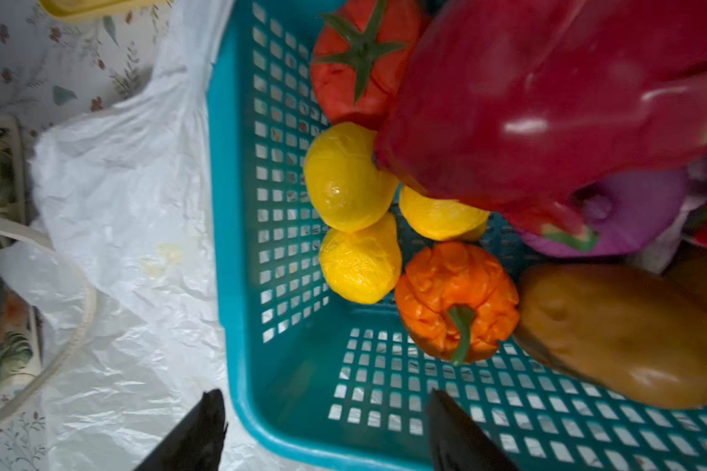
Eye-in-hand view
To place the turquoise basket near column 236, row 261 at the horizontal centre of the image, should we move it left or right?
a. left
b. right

b.

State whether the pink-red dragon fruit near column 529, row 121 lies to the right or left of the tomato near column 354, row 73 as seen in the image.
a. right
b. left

a.

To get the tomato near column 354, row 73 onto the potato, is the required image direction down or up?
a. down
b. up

a.

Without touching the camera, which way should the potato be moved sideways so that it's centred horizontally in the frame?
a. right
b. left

b.

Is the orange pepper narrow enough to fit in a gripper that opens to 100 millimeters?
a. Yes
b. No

a.

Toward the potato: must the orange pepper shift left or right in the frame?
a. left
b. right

b.

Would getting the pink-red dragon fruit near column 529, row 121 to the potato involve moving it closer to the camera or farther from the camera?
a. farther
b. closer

a.

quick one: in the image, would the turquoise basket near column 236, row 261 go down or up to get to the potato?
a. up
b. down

b.

